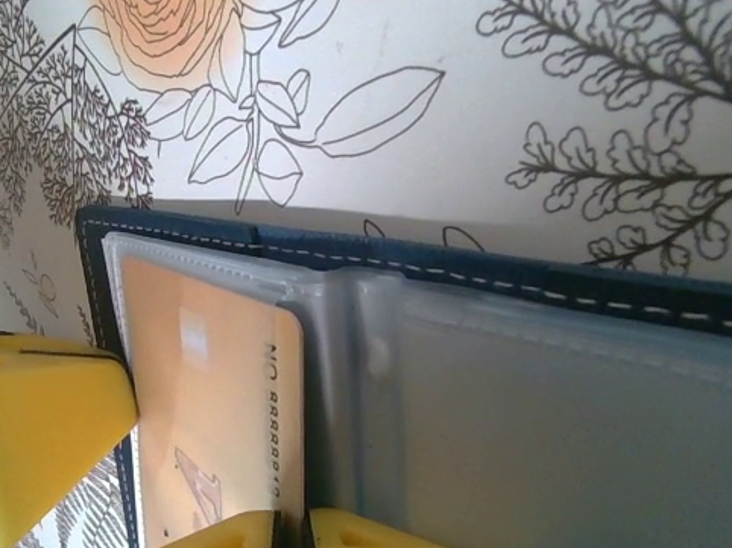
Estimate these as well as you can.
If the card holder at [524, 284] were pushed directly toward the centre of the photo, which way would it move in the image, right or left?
left

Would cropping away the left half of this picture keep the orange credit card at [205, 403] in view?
no

